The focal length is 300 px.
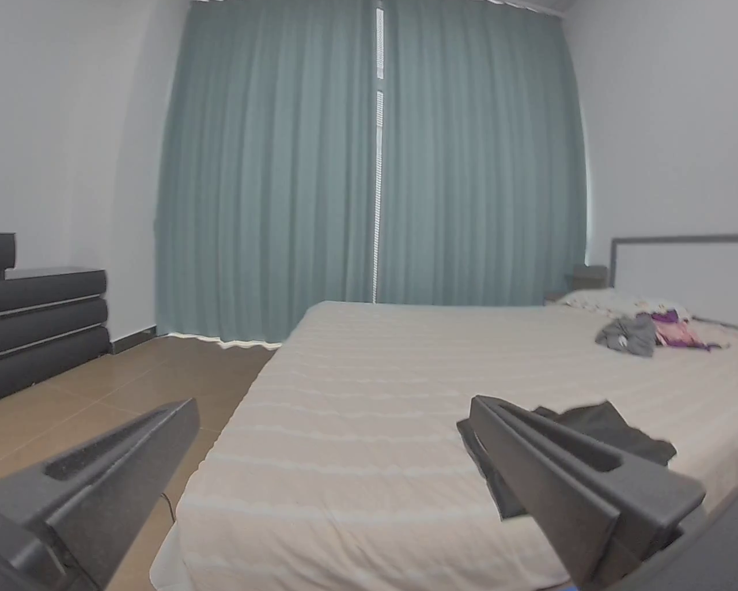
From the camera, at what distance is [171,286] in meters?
1.905

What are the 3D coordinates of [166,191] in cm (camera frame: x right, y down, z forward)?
(-146.9, -73.1, 178.8)

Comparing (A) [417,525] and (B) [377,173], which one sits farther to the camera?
(B) [377,173]

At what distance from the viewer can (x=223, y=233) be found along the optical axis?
186.9cm

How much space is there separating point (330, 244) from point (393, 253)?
423 millimetres

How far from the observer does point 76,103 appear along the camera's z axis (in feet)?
3.705

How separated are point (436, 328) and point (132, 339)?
6.324 ft

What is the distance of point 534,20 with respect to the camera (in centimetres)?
174.5

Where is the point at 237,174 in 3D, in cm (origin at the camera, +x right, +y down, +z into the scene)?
(-89.3, -82.0, 181.4)

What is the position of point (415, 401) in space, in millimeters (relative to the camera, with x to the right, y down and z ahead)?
(94, 211, 591)

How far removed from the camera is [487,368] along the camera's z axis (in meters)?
0.784

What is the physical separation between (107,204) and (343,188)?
1.526 meters

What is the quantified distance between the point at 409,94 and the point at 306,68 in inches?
30.07

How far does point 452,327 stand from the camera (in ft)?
4.034

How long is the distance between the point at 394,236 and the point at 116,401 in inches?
71.63

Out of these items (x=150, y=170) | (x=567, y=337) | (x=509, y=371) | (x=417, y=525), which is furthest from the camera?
(x=150, y=170)

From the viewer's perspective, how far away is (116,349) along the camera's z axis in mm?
1507

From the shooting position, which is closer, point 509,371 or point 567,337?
point 509,371

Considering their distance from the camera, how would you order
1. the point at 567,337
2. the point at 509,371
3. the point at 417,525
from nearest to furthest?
the point at 417,525, the point at 509,371, the point at 567,337

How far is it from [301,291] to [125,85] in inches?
72.10

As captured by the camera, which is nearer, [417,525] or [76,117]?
[417,525]

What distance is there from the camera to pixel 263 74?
171.0 cm

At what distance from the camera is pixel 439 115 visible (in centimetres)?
183.8
